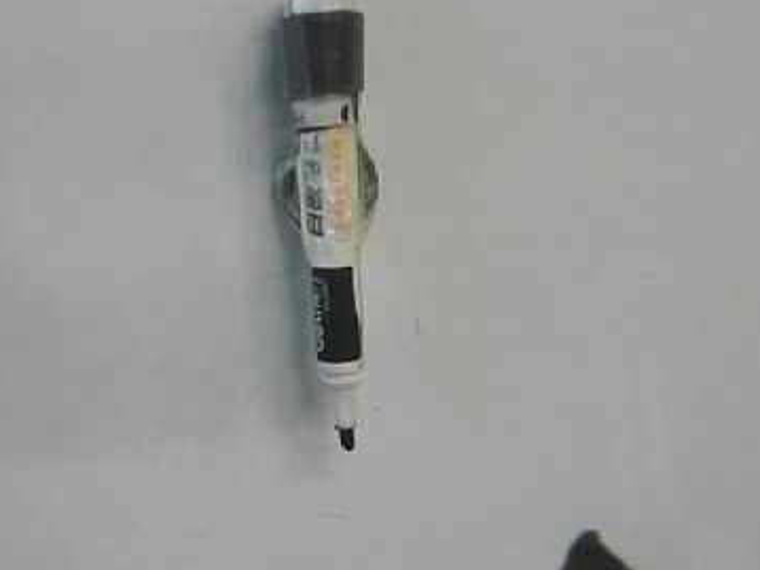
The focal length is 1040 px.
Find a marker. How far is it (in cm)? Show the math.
Position in the image: (329, 172)
Edge pixels: (288, 206), (371, 206)
Size in pixels = 371 - 288 = 83 px
True size: about 2.3 cm
Distance = focal length * true size / size in pixels = 1040 * 2.3 / 83 = 28.8 cm
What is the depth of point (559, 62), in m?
0.289
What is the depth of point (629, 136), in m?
0.298
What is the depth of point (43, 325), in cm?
31.3
